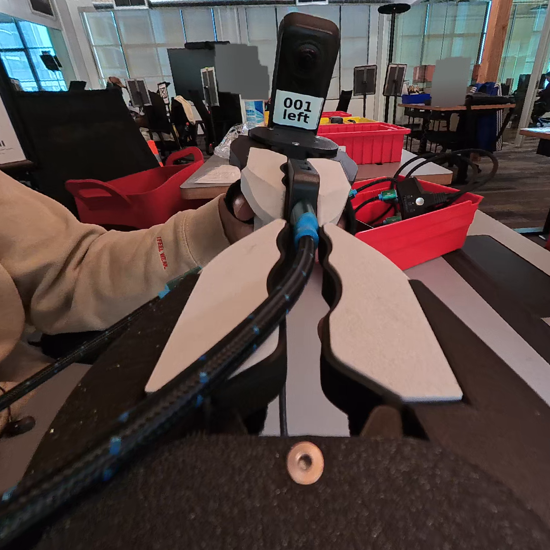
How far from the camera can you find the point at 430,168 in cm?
85.8

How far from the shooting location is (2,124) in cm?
65.3

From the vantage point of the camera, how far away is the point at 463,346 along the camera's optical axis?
7.2cm

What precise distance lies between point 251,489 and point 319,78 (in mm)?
256

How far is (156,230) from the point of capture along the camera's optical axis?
372 mm

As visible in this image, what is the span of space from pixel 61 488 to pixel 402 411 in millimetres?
59

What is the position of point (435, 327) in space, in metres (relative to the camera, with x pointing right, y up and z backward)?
(0.041, -0.013, -0.077)

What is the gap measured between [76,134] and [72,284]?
929 mm

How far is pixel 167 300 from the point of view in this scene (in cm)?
9.0

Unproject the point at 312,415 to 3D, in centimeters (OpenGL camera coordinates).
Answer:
(3.9, -13.2, -31.3)

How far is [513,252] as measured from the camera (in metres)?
0.531

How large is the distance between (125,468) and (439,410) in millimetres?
57

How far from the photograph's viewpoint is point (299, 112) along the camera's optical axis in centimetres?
25.0

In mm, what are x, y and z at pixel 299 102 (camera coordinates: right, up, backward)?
(21, 143, -242)

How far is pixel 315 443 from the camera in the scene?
55mm

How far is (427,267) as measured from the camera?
0.513 m
